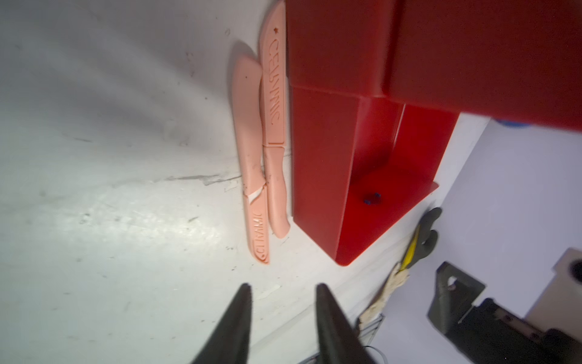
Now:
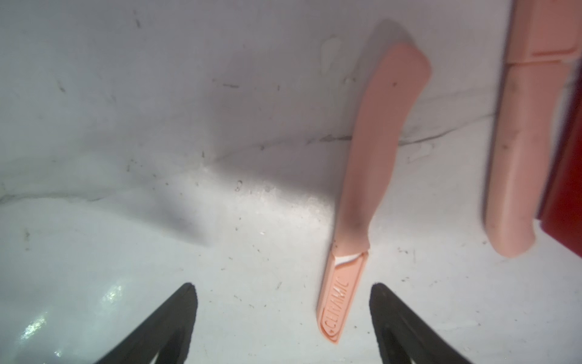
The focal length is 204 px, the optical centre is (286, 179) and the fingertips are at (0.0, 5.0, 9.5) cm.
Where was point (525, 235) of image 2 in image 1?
[285, 224]
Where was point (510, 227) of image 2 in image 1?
[277, 221]
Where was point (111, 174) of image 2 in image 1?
out of view
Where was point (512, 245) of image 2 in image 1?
[281, 230]
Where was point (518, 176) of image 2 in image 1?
[275, 196]
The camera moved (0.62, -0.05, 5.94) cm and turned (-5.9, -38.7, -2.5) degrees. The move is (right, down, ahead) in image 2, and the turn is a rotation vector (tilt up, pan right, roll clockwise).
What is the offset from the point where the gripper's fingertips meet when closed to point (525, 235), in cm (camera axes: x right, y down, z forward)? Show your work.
Match in image 1: (285, 224)
Lens distortion: small
With the camera's turn undone = (285, 224) rotated by (5.9, 38.7, 2.5) degrees = (444, 214)
Parallax in x = 444 − 525 = -81 px
Pixels from centre = 444 − 286 = 158 px
Depth = (focal length × move right − pixels from centre × move ahead) / parallax = (204 × 0.62 − 158 × 5.94) / (-81) = (126.48 − 938.52) / (-81) = -812.04 / (-81) = 10.0 cm
Right of the camera = (x − centre x) × depth / focal length = (525 − 286) × 10.0 / 204 = 11.7 cm
Down from the camera = (y − centre y) × depth / focal length = (235 − 179) × 10.0 / 204 = 2.7 cm
From the fingertips = (right, down, depth) − fingertips = (11.7, 2.7, 10.0) − (0.0, 5.0, 9.5) = (11.7, -2.3, 0.5) cm
If I closed now, would that point be between the fingertips? no
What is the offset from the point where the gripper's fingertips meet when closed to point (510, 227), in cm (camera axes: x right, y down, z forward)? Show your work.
Match in image 1: (277, 221)
Lens distortion: small
With the camera's turn undone = (277, 221) rotated by (5.9, 38.7, 2.5) degrees = (432, 209)
Parallax in x = 432 − 510 = -78 px
Pixels from centre = 432 − 286 = 146 px
Depth = (focal length × move right − pixels from centre × move ahead) / parallax = (204 × 0.62 − 146 × 5.94) / (-78) = (126.48 − 867.24) / (-78) = -740.76 / (-78) = 9.5 cm
Right of the camera = (x − centre x) × depth / focal length = (510 − 286) × 9.5 / 204 = 10.4 cm
Down from the camera = (y − centre y) × depth / focal length = (227 − 179) × 9.5 / 204 = 2.2 cm
From the fingertips = (right, down, depth) − fingertips = (10.4, 2.2, 9.5) − (0.0, 5.0, 9.5) = (10.4, -2.8, 0.0) cm
If I closed now, would that point be between the fingertips? no
